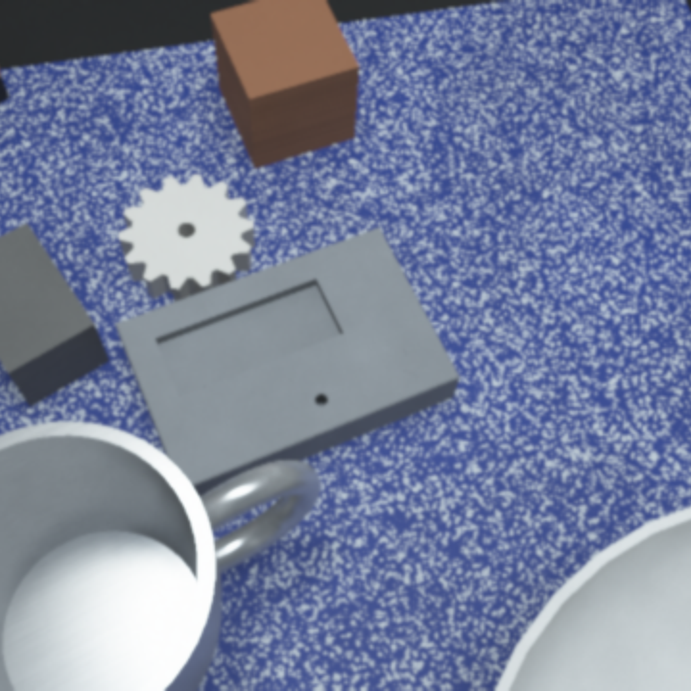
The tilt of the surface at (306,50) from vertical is 90°.
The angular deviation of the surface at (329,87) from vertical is 1°.
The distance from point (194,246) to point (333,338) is 6.4 cm.
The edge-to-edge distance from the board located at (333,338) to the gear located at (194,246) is 0.4 cm.
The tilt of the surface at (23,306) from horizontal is 0°.
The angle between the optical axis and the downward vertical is 26°.
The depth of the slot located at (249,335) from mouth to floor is 0.5 cm.
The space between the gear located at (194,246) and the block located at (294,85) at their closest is 1.9 cm.
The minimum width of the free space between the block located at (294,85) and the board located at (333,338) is 5.3 cm.
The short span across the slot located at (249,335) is 2.4 cm.
